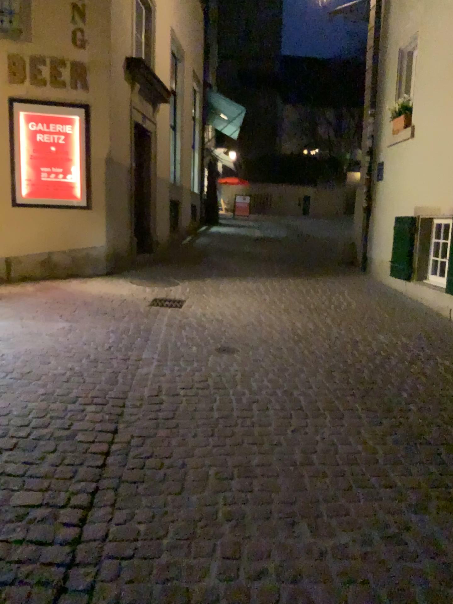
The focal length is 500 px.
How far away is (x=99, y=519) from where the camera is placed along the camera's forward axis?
197 centimetres

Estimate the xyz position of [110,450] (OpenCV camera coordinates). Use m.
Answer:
(-0.56, 0.76, 2.48)

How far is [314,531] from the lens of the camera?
1.92m

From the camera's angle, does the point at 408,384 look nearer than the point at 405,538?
No

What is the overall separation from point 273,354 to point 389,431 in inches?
54.2

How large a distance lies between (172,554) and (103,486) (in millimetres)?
525

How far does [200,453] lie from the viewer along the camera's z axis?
2488 mm

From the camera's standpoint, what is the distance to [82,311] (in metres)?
4.95

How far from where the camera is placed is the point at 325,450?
2.53 m

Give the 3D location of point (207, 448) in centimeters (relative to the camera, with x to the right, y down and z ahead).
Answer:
(-9, 77, 254)

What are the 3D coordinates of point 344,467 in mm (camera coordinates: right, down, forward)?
(560, 809, 2373)

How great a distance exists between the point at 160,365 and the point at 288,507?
1.79 metres

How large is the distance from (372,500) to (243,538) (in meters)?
0.60

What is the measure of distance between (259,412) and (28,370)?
1599 mm

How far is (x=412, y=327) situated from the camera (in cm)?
486

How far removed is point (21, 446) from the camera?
2.44 metres

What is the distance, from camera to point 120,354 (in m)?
3.85

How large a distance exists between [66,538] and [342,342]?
3.00m

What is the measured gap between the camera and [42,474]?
2234mm
